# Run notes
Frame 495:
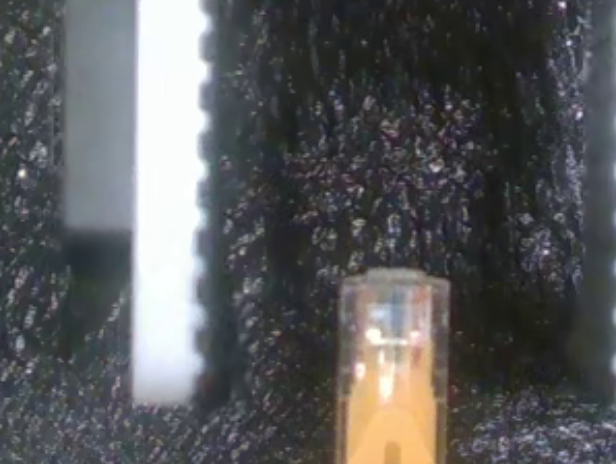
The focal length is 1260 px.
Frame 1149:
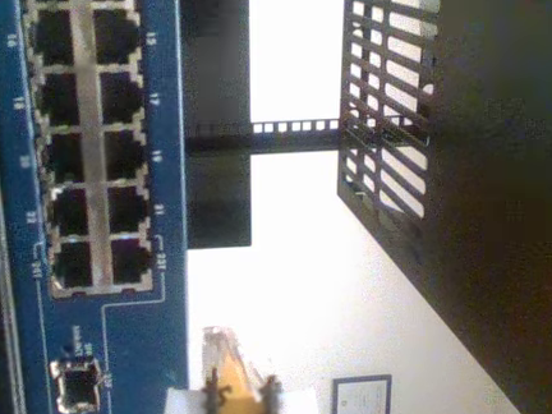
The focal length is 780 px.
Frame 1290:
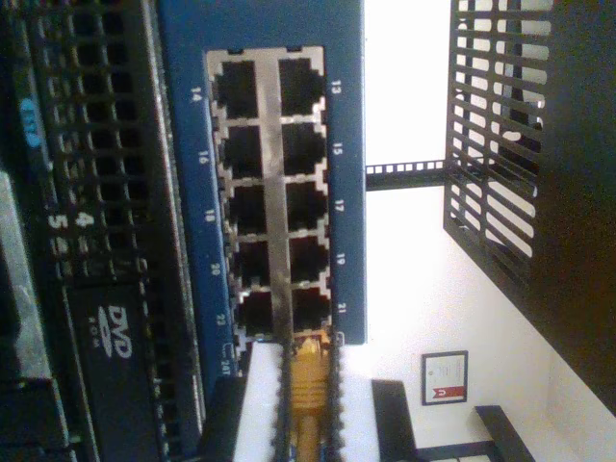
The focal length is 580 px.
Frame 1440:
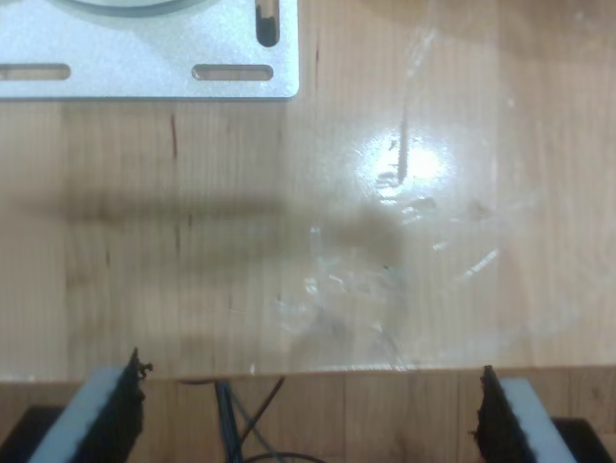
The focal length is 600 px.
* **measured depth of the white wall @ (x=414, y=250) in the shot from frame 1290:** 340.8 cm
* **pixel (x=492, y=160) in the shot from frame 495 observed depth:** 42.6 cm
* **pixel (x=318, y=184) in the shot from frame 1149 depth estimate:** 334.1 cm
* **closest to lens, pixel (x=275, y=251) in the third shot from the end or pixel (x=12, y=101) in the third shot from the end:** Pixel (x=12, y=101) in the third shot from the end
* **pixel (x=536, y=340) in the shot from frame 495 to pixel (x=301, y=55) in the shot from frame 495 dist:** 12.9 cm
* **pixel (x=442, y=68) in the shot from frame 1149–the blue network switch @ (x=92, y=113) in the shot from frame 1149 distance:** 28.4 cm
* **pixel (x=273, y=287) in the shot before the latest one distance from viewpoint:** 15.1 cm
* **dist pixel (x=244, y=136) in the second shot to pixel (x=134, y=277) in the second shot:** 73.8 cm
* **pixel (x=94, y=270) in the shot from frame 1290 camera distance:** 13.2 cm
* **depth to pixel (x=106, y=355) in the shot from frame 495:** 43.1 cm
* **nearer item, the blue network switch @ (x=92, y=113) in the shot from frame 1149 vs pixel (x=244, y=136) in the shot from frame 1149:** The blue network switch @ (x=92, y=113) in the shot from frame 1149
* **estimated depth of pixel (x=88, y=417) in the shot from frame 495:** 42.7 cm
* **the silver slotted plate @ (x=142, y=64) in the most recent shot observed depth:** 23.2 cm
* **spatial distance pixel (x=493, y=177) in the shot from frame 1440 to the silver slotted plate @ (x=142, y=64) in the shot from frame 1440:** 15.0 cm
